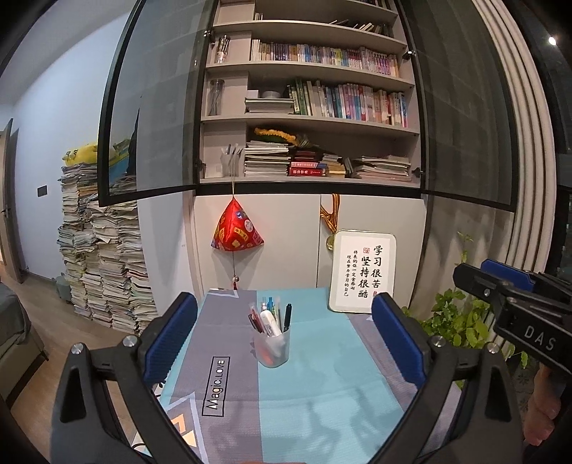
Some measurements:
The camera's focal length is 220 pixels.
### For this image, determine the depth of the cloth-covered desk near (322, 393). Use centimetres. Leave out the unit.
33

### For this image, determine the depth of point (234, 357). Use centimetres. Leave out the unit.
42

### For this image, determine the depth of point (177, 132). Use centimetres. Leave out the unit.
66

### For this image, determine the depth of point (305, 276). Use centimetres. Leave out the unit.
95

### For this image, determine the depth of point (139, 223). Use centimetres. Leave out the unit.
79

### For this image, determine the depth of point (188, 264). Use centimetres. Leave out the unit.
84

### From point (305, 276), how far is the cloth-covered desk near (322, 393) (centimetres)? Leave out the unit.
63

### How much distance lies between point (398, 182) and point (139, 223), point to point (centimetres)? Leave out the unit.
117

